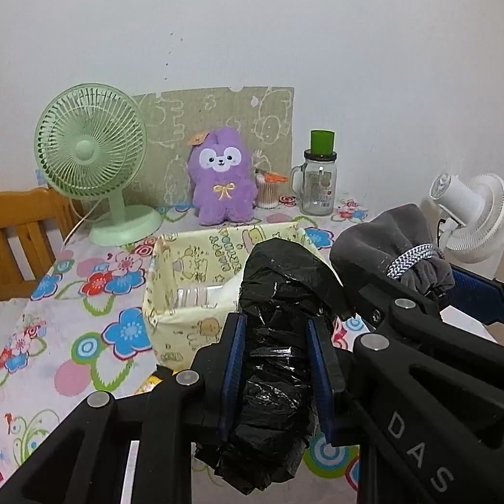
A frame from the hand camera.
Suppose a cable pulls the green desk fan and the purple plush toy toward the lens at the same speed. Does the green desk fan arrive first?
[a] yes
[b] no

a

If a second camera were placed far out along the first camera's view direction, facing back at it, which object would it see as closer, the purple plush toy or the green desk fan?
[a] the purple plush toy
[b] the green desk fan

a

In the horizontal range covered by the green desk fan and the purple plush toy, is the green desk fan at the right or left end?
[a] right
[b] left

b

If I nudge the green desk fan closer to the purple plush toy, which way does it travel in the photo, left or right?
[a] left
[b] right

b

